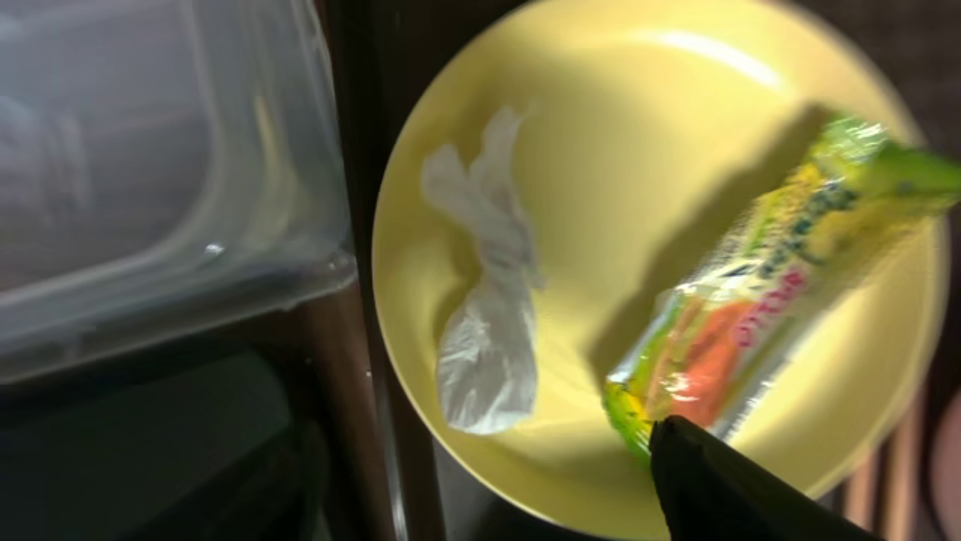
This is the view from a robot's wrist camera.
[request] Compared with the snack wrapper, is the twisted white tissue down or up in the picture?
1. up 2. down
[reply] 2. down
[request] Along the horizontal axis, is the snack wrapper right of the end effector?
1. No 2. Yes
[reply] 2. Yes
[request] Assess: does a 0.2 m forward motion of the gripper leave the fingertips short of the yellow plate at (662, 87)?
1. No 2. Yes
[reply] 1. No
